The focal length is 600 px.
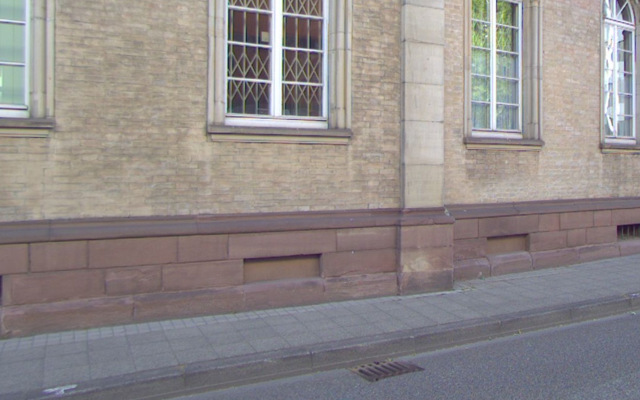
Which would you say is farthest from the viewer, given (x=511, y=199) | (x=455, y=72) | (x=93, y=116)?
(x=511, y=199)

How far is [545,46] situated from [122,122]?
593 centimetres

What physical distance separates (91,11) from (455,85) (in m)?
4.27

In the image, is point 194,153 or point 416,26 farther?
point 416,26

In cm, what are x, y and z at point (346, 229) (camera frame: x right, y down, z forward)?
(31, 31, 668)

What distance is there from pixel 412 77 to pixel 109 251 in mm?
3599

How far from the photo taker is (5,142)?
5.57 meters

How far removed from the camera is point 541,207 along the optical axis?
8.31m

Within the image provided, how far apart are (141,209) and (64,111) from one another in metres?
1.08

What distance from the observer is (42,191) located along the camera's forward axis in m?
5.68

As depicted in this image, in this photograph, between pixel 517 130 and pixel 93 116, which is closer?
pixel 93 116

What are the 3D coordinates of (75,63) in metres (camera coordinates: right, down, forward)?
(-2.19, -1.21, 5.71)

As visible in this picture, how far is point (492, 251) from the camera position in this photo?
7943 millimetres

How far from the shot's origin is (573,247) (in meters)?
8.69

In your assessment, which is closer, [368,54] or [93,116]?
[93,116]

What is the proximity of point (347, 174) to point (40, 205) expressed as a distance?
2.95 m

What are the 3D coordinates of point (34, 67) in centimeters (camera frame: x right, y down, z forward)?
(-249, -113, 561)

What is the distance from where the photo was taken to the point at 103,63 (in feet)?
19.1

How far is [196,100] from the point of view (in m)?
6.08

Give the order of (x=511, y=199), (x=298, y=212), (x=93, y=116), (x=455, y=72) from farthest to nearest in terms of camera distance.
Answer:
(x=511, y=199)
(x=455, y=72)
(x=298, y=212)
(x=93, y=116)

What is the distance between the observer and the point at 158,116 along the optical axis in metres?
5.99

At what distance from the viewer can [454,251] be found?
7583 millimetres

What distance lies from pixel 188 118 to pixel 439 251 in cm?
313
